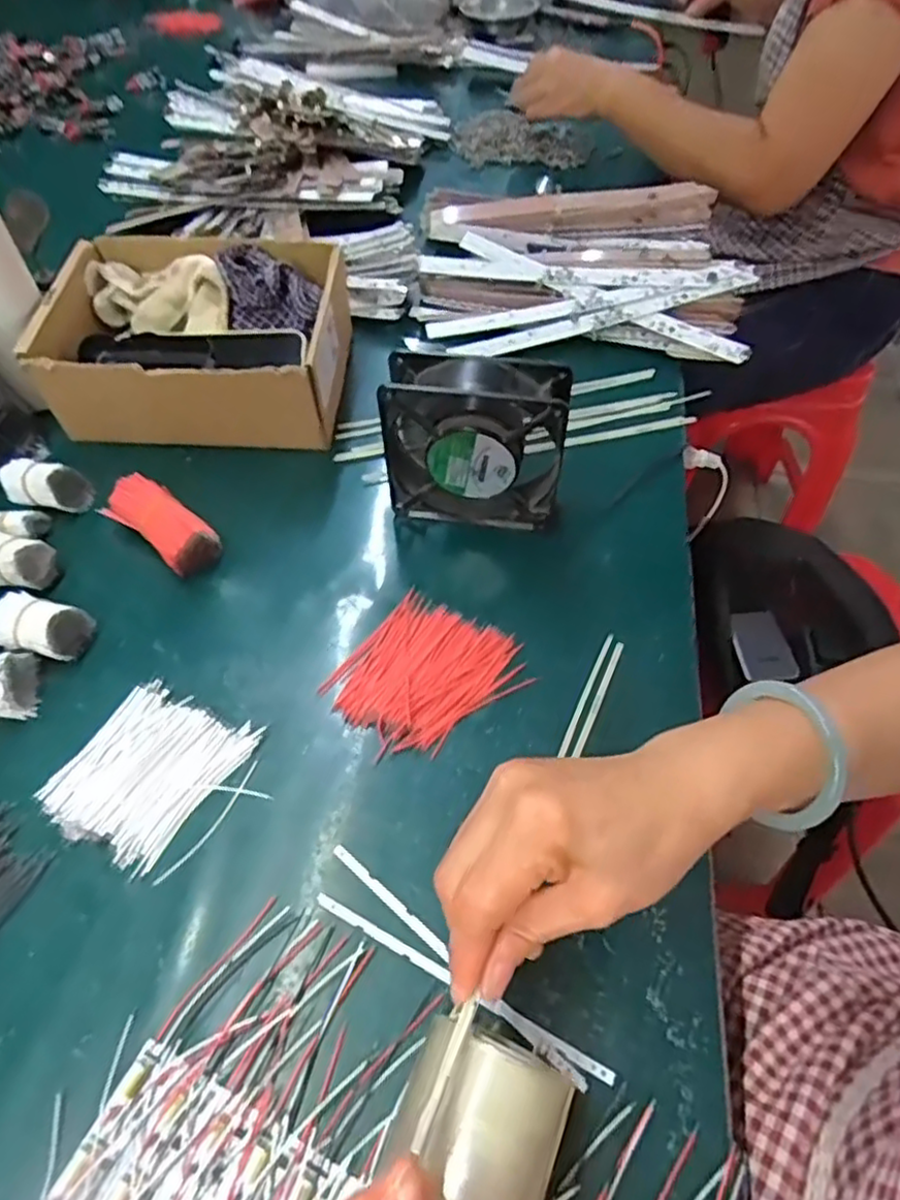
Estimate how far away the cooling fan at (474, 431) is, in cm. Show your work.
Edges: (381, 435), (566, 435)
Actual span ≈ 12.8 cm
Apparent span = 566 − 381 = 185 px
Focal length ≈ 700 px
Depth = focal length × actual span / apparent span = 700 × 12.8 / 185 = 48.4 cm
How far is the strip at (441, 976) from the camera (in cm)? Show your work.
Edges: (316, 901), (611, 1086)
Actual span ≈ 17.0 cm
Apparent span = √((611 − 316)² + (1086 − 901)²) = 348 px
Depth = focal length × actual span / apparent span = 700 × 17.0 / 348 = 34.2 cm
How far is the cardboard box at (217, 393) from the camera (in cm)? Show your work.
Edges: (18, 339), (351, 349)
Actual span ≈ 27.4 cm
Apparent span = √((351 − 18)² + (349 − 339)²) = 333 px
Depth = focal length × actual span / apparent span = 700 × 27.4 / 333 = 57.6 cm
